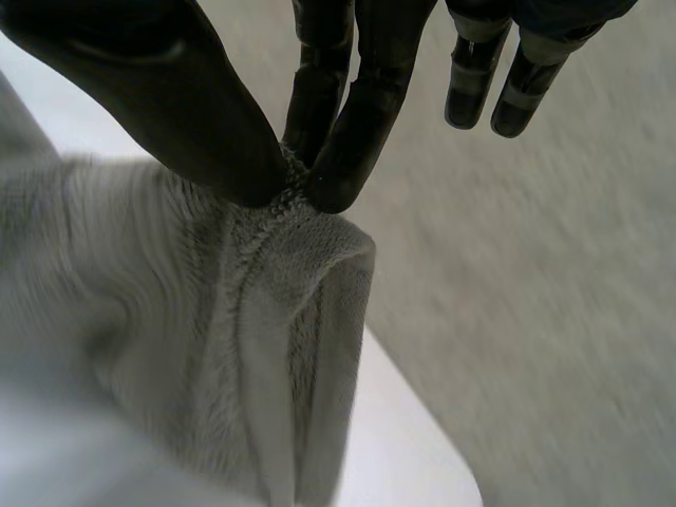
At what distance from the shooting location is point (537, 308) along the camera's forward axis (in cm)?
55.0

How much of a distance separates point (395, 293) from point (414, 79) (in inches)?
12.49

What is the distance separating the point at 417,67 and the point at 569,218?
301mm

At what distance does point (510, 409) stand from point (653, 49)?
0.487m

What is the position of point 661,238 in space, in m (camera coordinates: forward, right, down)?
(0.496, 0.394, -0.014)

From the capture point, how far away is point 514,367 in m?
0.561

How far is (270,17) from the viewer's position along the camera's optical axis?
71.0 cm

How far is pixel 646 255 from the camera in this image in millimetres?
502

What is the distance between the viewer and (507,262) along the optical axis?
0.564 metres

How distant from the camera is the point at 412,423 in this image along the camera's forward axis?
546mm

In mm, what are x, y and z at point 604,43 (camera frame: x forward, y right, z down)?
(519, 340, -260)

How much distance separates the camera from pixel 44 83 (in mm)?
415

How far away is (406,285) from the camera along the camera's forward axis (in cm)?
62.0

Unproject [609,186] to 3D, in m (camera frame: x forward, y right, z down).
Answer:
(0.517, 0.346, -0.080)

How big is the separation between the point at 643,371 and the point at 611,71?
0.374m

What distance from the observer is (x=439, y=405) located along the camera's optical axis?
0.601 m

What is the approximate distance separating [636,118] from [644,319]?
246 mm

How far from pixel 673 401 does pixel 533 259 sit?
0.227 m
